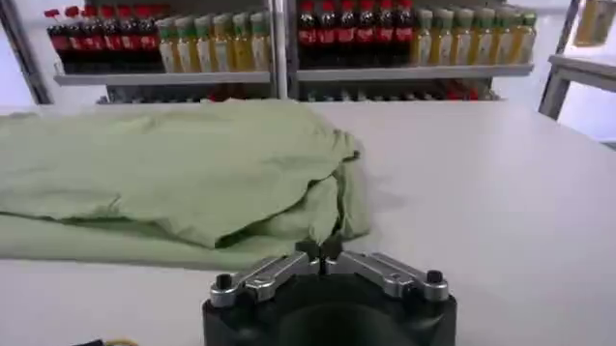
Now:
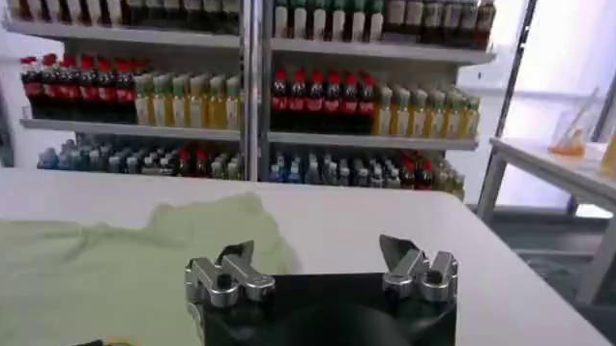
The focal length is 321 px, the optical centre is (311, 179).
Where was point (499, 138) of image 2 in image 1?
[561, 55]
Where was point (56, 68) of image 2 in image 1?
[79, 19]
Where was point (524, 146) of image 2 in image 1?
[593, 59]
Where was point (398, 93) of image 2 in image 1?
[440, 13]
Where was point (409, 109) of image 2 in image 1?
[452, 32]
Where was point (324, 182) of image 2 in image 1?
hidden
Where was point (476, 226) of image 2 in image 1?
[550, 129]
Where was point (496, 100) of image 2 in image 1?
[553, 18]
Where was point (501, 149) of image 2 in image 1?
[563, 66]
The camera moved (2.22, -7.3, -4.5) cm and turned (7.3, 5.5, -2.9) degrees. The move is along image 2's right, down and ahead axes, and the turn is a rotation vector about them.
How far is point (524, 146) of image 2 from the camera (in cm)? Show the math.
Same point in image 1: (593, 59)
Lens distortion: small
With the camera's turn undone = (593, 59) rotated by (-7.3, -5.5, 2.9) degrees = (538, 123)
Parallax in y = 123 - 146 = -23 px
Pixels from centre = 123 - 179 = -56 px
Depth = (focal length * move down - pixels from centre * move ahead) / parallax = (321 * (-7.3) - (-56) * (-4.5)) / (-23) = (-2343.3 - 252) / (-23) = -2595.3 / (-23) = 112.8 cm
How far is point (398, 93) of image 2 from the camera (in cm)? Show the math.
Same point in image 1: (440, 13)
Lens distortion: small
With the camera's turn undone = (440, 13) rotated by (-7.3, -5.5, 2.9) degrees = (406, 72)
Parallax in y = 72 - 93 = -21 px
Pixels from centre = 72 - 179 = -107 px
Depth = (focal length * move down - pixels from centre * move ahead) / parallax = (321 * (-7.3) - (-107) * (-4.5)) / (-21) = (-2343.3 - 481.5) / (-21) = -2824.8 / (-21) = 134.5 cm
